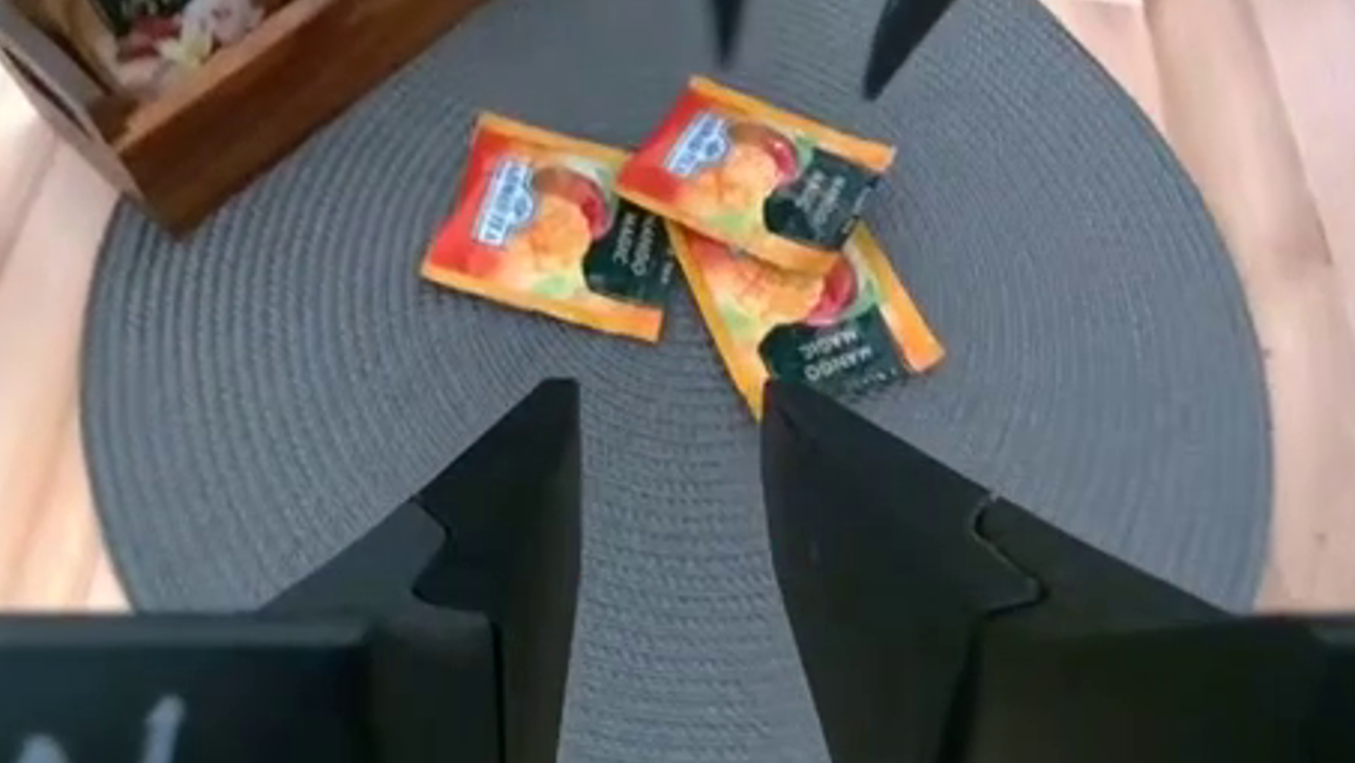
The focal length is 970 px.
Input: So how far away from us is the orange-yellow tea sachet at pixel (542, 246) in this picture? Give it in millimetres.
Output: 309 mm
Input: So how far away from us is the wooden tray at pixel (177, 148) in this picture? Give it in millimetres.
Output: 283 mm
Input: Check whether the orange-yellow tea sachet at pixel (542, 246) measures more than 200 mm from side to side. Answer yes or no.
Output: no
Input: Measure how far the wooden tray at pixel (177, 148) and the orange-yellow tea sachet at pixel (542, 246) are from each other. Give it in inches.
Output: 4.4 in
